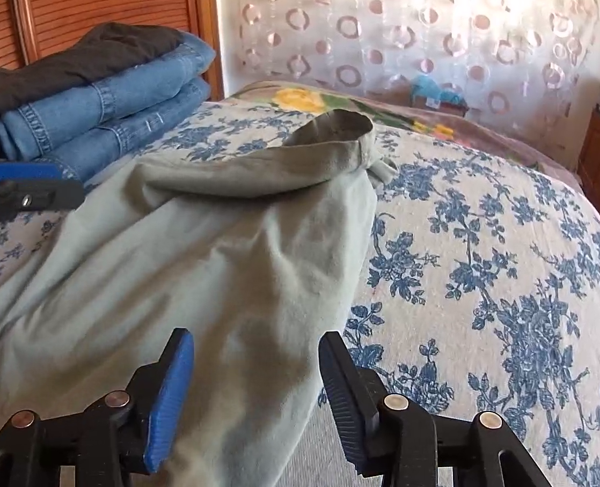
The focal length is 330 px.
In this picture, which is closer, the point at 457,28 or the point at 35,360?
the point at 35,360

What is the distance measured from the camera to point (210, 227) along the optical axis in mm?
204

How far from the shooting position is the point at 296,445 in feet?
0.367

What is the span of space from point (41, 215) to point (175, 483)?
25.3 cm

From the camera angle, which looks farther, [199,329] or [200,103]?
[200,103]

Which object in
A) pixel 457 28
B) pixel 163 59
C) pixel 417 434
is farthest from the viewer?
pixel 457 28

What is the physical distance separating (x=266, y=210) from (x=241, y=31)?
2.209 meters

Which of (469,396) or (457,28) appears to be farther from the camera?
(457,28)

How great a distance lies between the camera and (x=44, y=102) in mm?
202

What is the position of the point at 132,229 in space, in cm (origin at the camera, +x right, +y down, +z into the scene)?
(-10.7, -0.9, 19.3)

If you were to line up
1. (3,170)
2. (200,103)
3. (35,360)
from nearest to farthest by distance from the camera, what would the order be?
(35,360)
(3,170)
(200,103)

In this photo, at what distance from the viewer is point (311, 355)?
0.134m

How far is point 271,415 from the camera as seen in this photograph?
116 mm

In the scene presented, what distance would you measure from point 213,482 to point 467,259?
7.54 inches

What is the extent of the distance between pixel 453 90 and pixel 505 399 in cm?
198.4

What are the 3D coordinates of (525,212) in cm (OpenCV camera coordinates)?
(20.5, -2.9, 24.7)

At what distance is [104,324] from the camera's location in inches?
5.66

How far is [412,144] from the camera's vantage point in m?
0.327

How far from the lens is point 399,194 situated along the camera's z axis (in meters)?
0.253

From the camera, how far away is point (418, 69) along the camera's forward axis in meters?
1.667

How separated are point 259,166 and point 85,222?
125mm

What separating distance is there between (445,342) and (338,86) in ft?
6.697

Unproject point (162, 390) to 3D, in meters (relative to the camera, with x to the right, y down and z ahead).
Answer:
(-0.035, 0.039, 0.075)
